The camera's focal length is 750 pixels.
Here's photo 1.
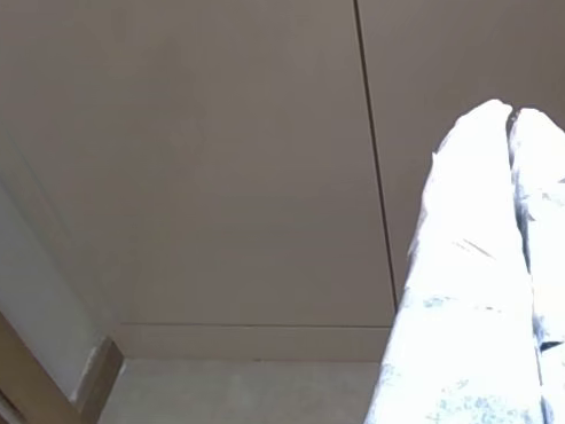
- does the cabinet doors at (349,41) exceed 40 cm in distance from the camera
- yes
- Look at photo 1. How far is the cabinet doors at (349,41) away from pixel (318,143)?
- about 16.3 cm
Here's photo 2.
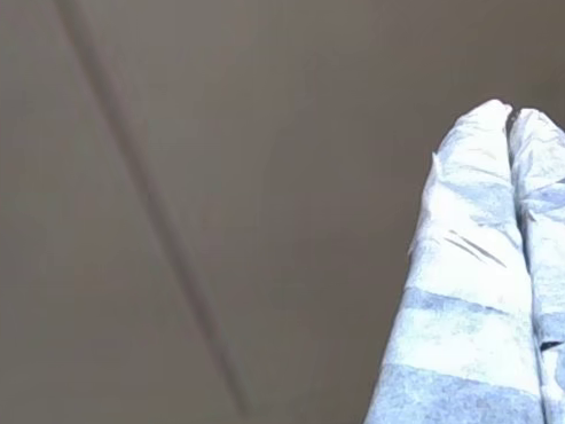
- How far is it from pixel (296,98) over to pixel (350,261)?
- about 26.6 cm
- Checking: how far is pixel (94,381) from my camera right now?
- about 103.1 cm
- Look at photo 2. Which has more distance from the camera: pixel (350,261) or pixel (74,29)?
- pixel (350,261)
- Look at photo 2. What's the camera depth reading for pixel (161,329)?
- about 96.8 cm
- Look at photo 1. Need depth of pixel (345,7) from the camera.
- about 75.9 cm
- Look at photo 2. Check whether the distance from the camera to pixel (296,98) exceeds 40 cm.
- yes
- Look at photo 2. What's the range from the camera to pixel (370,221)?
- about 86.4 cm
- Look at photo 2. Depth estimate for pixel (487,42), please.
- about 69.2 cm
